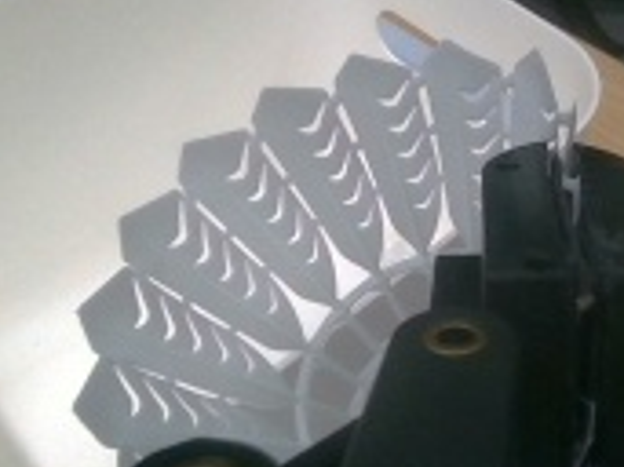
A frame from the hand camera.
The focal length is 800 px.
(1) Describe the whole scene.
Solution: A grey object with slotted, pointed petals fanned out around a ring sits in front of a pale surface with a rounded corner. Dark gripper parts cover much of the lower right, one of them with a brass-coloured ring. A bit of wood-coloured surface shows at the upper right.
(2) So how far away from us is the spot at pixel [622, 446] in this picture in cm? Format: JSON
Solution: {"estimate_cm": 7.6}
(3) What's the depth to the spot located at [308, 202] in cm? Format: JSON
Solution: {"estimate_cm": 17.2}
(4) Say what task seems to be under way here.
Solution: Handling or reaching for a slotted, petal-shaped object
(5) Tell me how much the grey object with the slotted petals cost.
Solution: Can't tell its price from the photo
(6) Distance between the spot located at [308, 202] and the spot at pixel [5, 381] please
(Unit: cm) Format: JSON
Solution: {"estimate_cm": 24.7}
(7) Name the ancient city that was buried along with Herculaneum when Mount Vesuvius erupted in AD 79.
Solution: The city was Pompeii.
